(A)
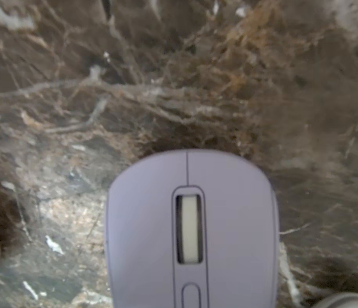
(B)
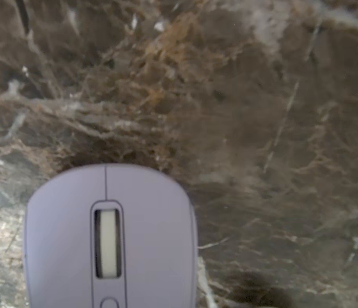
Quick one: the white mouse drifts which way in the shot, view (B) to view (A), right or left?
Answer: right
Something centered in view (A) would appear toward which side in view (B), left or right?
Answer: left
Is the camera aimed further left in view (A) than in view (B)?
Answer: yes
